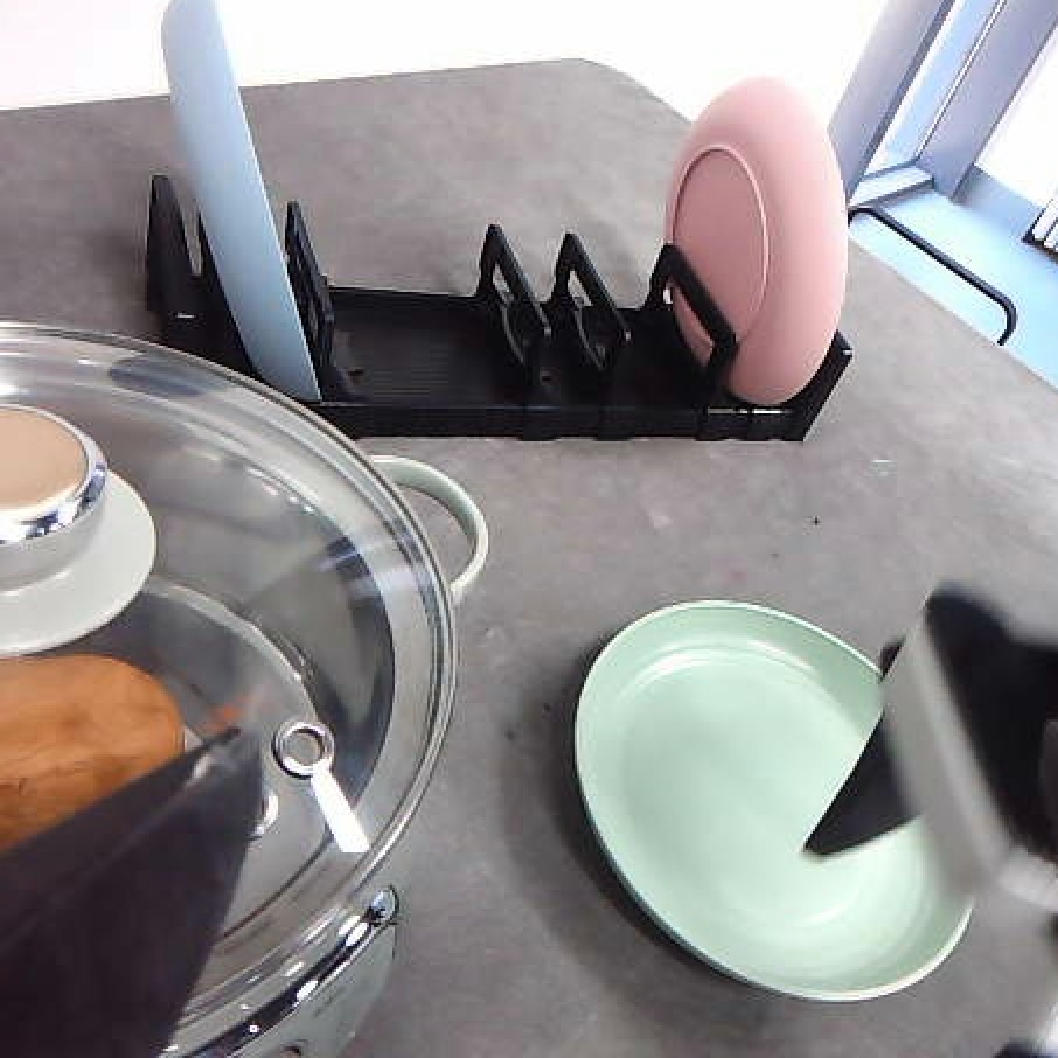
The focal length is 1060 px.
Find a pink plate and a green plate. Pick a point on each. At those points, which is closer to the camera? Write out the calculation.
Pink plate: pixel (757, 218), depth ≈ 61.3 cm
Green plate: pixel (725, 713), depth ≈ 53.8 cm
Comparison: 53.8 < 61.3
Closer to the camera: green plate
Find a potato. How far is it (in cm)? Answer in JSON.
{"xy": [5, 748], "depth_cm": 30.0}
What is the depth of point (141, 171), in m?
0.694
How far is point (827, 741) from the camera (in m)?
0.549
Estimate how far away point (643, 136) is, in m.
1.030
